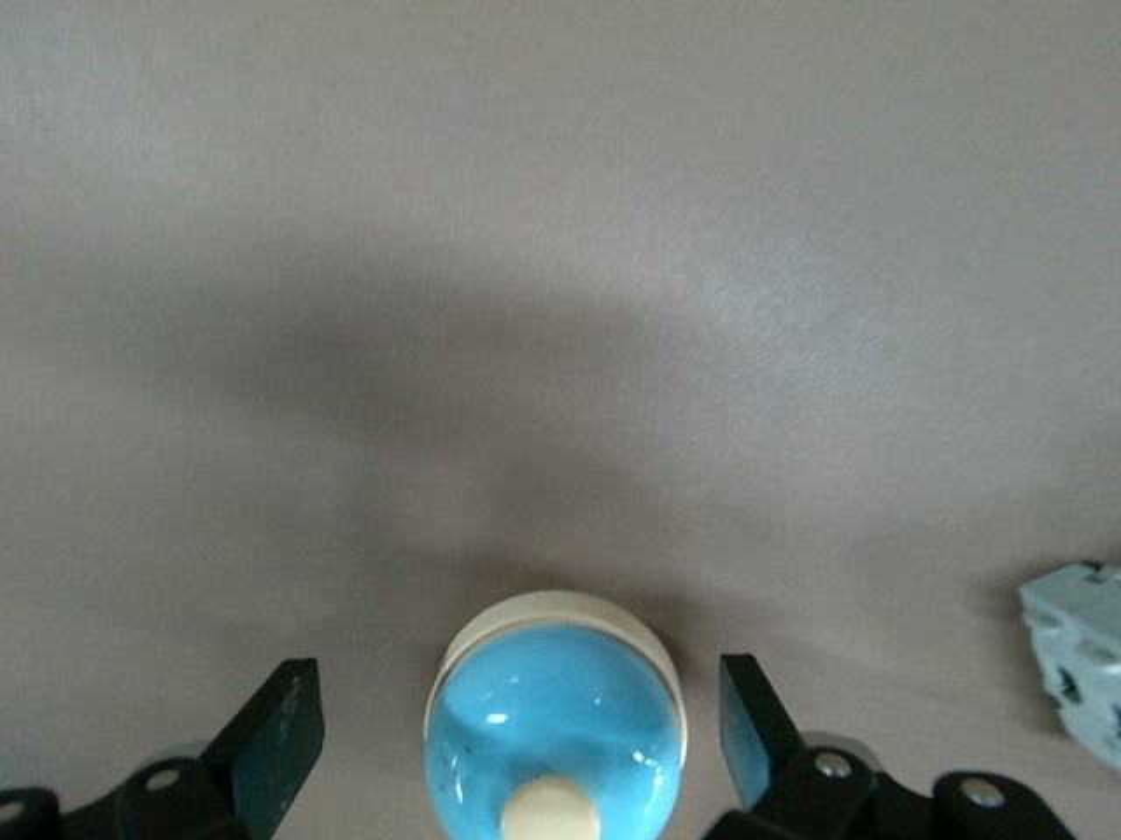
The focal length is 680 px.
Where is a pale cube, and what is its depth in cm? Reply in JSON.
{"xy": [1078, 657], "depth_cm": 14.9}
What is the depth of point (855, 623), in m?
0.168
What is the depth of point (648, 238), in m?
0.157
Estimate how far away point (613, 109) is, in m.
0.153
